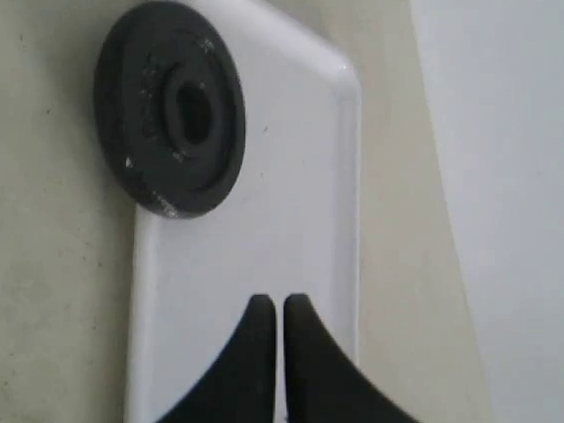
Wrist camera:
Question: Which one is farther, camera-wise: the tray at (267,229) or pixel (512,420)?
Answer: Pixel (512,420).

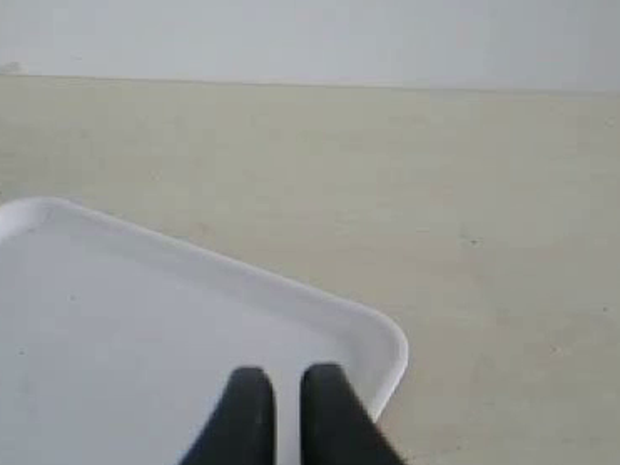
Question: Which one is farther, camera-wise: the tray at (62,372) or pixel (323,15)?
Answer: Pixel (323,15).

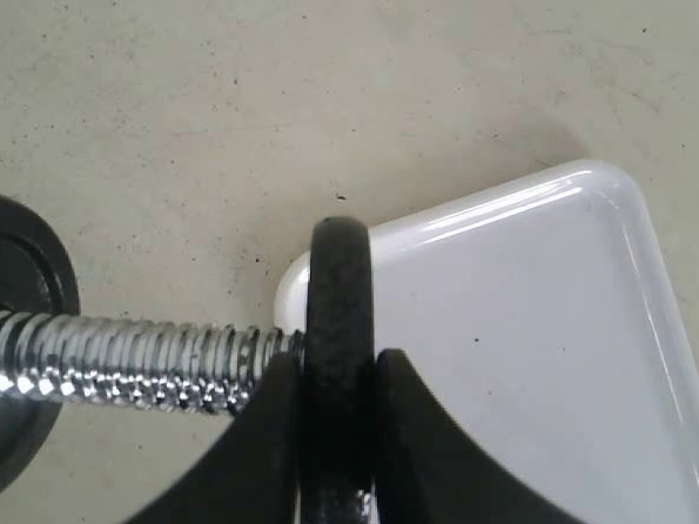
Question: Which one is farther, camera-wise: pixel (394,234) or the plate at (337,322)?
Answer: Pixel (394,234).

